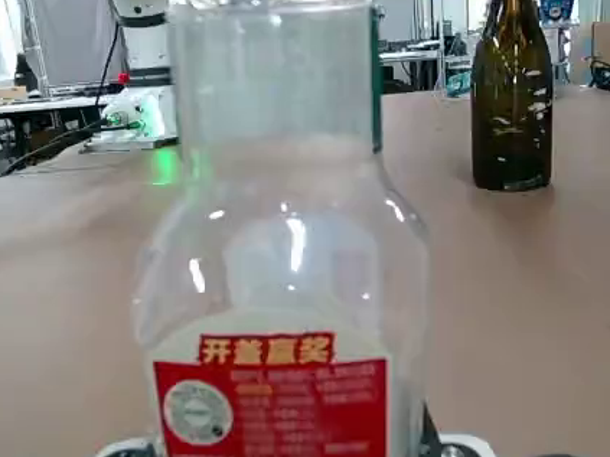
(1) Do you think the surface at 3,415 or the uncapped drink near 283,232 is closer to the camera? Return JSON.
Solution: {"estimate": "uncapped drink near 283,232"}
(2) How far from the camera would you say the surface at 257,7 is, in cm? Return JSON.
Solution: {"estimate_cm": 9.7}
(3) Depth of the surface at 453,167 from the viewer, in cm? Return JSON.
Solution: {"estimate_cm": 70.7}
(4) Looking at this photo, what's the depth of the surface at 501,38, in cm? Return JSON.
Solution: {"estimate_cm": 55.9}
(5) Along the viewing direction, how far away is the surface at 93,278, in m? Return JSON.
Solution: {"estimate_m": 0.466}
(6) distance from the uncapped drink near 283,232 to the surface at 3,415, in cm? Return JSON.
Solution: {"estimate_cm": 26.2}
